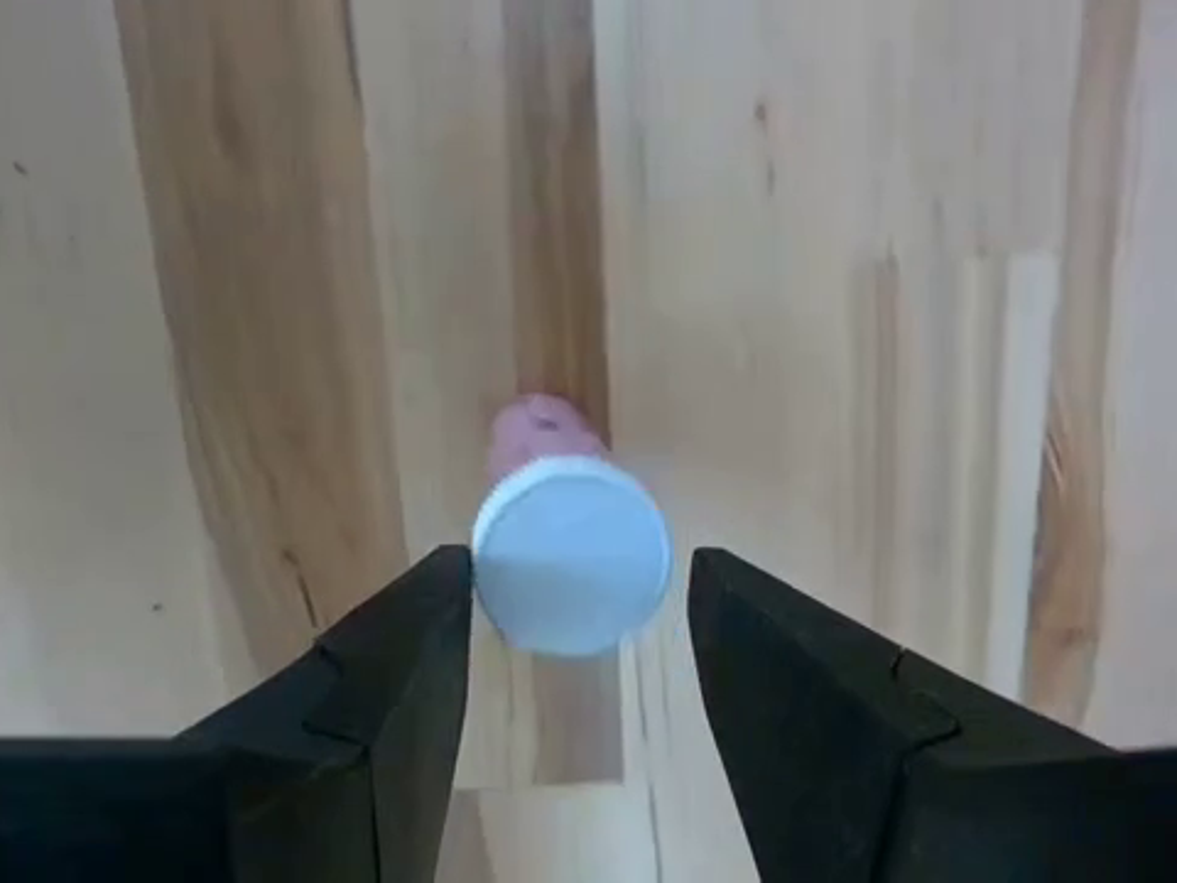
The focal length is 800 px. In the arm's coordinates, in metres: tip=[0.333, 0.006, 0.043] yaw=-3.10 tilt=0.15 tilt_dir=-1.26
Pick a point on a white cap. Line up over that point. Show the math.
White cap: at (570, 558)
Going straight down, the gripper lands at: (595, 586)
Gap right in the image ≈ -0.004 m
Gap up in the image ≈ 0.005 m
Image right, in the arm's axes = (cos(yaw), sin(yaw)) = (cos(-3.10), sin(-3.10)) = (-0.999, -0.042)
Image up, in the arm's axes = (-sin(yaw), cos(yaw)) = (0.042, -0.999)
Move = gap right × image right + gap up × image up = -0.004 × (-0.999, -0.042) + 0.005 × (0.042, -0.999) = (0.004, -0.005) m
Goal = tip + move = (0.333, 0.006) + (0.004, -0.005) = (0.337, 0.001) m
Distance to move = √(0.004² + (-0.005)²) = 0.006 m
Lined up to begin with (within 0.02 m)? 0.006 < 0.02, so yes
